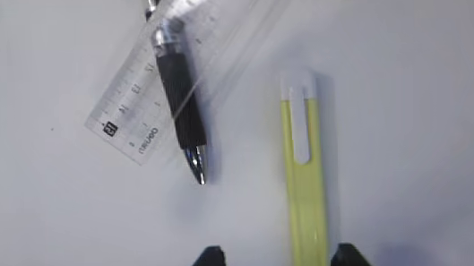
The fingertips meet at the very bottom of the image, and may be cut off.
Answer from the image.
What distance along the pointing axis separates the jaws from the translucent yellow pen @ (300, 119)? 62 mm
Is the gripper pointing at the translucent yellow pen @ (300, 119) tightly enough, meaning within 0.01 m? no
